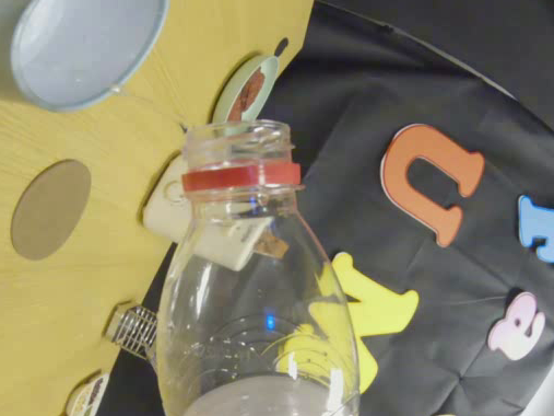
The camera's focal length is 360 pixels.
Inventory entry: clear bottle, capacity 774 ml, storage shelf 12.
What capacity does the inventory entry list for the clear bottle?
774 ml

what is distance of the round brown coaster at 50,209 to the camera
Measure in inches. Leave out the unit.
12.3

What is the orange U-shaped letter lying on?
The orange letter is on a black sheet.

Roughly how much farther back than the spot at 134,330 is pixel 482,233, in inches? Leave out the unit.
15.9

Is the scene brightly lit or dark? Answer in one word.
Bright

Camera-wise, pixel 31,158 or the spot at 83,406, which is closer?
pixel 31,158

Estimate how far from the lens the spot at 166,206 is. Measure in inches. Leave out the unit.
19.1

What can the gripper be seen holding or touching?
Can't tell; no gripper fingers are visible

